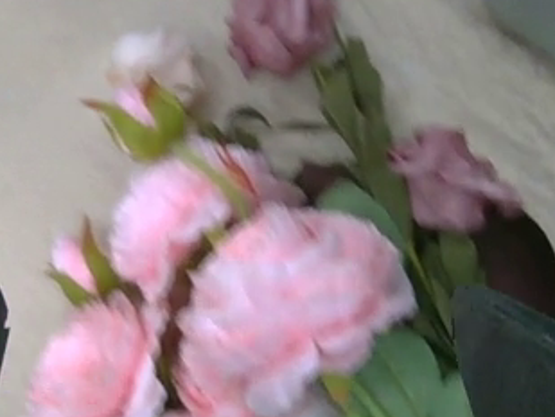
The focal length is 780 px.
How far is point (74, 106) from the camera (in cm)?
35.7
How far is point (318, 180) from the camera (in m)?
0.29
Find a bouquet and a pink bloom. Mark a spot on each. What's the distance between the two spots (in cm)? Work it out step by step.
Bouquet: at (250, 354), depth ≈ 24.0 cm
Pink bloom: at (457, 184), depth ≈ 27.4 cm
Gap across the image ≈ 8.8 cm
Depth gap = 27.4 - 24.0 = 3.4 cm
Distance = √(gap across the image² + depth gap²) = √(8.8² + 3.4²) = 9.4 cm
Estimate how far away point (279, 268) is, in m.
0.24
